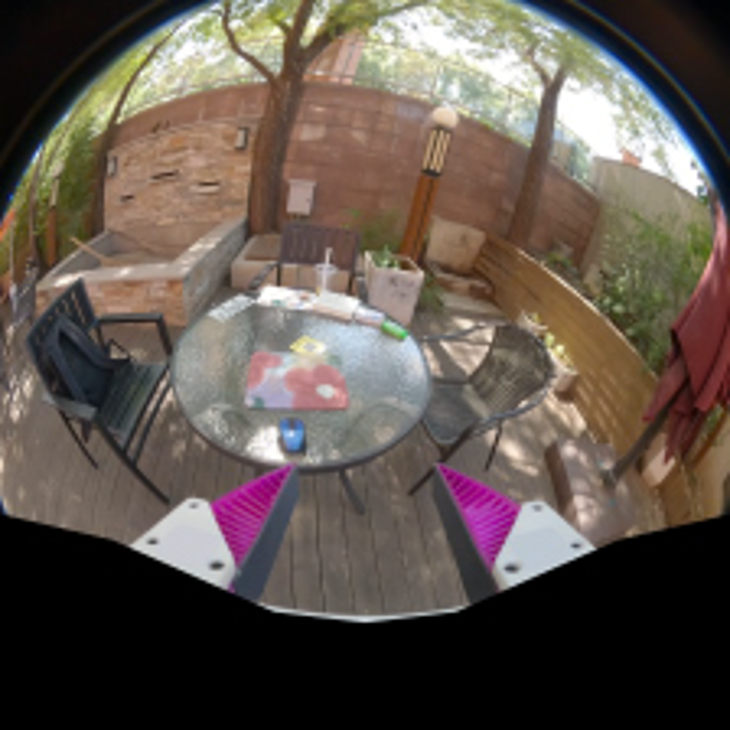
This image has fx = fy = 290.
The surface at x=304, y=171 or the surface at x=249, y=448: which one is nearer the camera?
The surface at x=249, y=448.
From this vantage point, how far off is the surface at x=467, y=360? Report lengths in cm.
233 centimetres.
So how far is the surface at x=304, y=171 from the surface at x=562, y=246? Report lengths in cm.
407 centimetres.
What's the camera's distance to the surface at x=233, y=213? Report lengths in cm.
298 centimetres.
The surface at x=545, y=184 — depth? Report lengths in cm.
321 centimetres.
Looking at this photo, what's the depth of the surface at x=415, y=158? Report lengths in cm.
300 centimetres.
